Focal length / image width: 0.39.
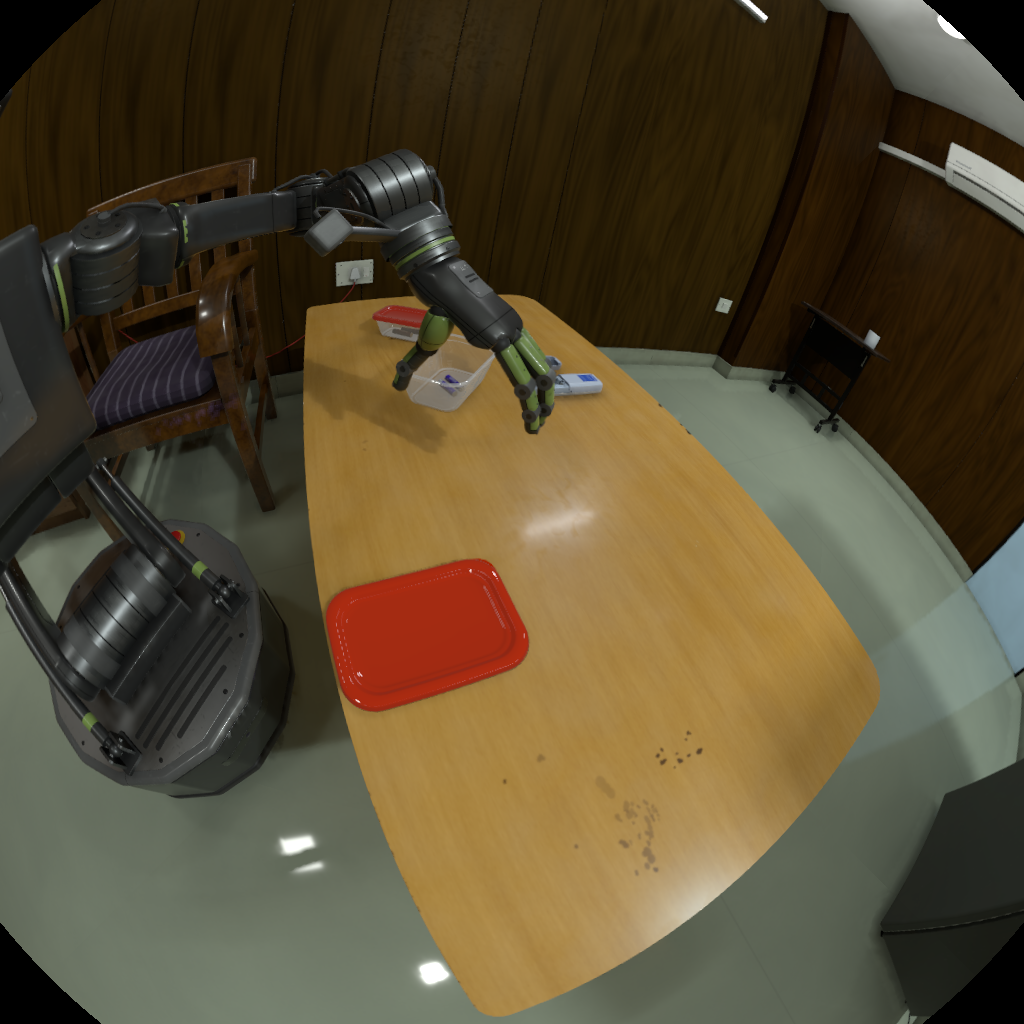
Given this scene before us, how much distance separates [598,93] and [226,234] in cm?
143.9

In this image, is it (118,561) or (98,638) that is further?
(118,561)

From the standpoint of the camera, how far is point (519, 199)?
3.631 feet

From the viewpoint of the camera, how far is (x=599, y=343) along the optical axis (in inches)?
69.92

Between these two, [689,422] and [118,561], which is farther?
[689,422]

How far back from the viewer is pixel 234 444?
3.581ft

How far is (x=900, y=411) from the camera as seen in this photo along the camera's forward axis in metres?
1.66

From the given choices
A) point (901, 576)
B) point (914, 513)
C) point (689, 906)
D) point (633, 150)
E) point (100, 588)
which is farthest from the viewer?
point (914, 513)

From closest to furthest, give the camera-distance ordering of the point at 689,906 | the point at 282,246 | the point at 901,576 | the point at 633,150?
the point at 689,906, the point at 282,246, the point at 633,150, the point at 901,576

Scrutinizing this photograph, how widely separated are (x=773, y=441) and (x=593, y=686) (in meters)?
1.98

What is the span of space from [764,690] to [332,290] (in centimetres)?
150.5

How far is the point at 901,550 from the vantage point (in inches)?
53.77

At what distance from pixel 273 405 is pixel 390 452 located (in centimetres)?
100.8

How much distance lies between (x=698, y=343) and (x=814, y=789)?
2.35 m

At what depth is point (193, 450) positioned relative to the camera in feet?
3.42

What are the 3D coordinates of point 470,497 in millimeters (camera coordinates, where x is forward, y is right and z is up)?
(447, -47, 16)

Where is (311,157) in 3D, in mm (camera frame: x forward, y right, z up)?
(730, -598, 1057)

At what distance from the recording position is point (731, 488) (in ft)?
1.81

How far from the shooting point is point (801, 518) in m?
1.33

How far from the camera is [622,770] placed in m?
0.27

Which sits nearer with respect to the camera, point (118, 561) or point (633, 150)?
point (118, 561)

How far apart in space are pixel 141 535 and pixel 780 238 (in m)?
2.81

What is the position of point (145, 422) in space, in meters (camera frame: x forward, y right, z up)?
(0.593, -0.812, 0.198)
